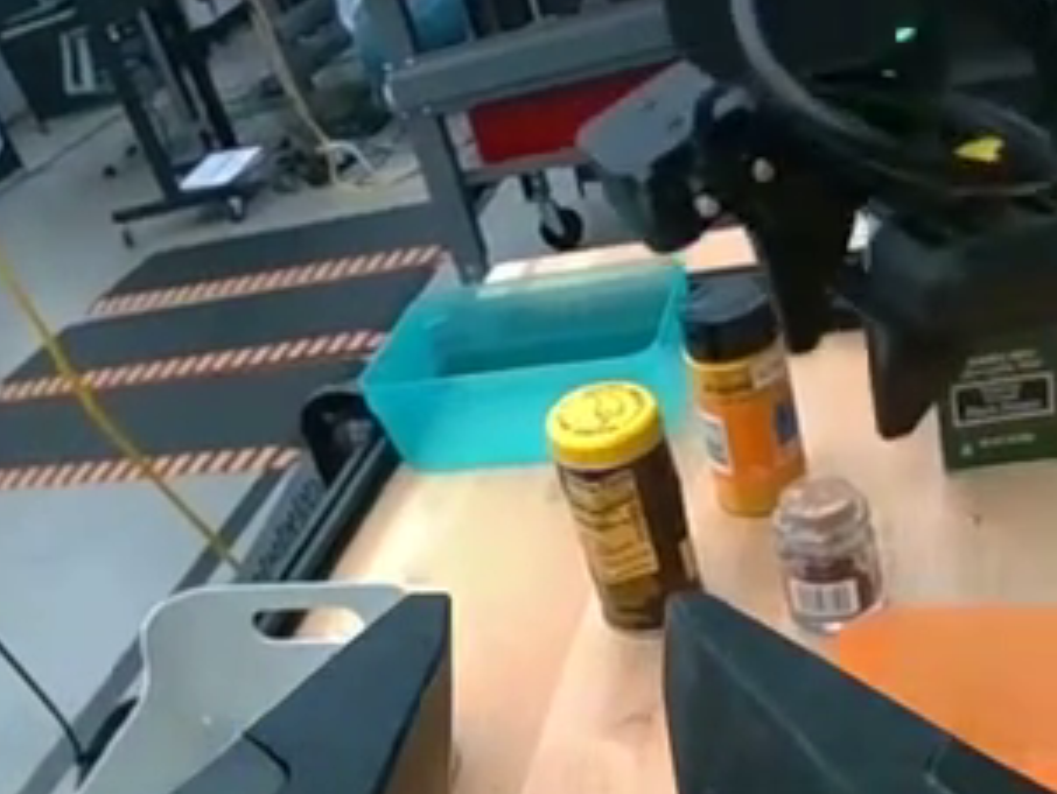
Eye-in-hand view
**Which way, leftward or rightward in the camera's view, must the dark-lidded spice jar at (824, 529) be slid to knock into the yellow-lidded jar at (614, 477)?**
leftward

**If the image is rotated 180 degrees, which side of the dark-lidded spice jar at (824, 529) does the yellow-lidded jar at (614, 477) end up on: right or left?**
right

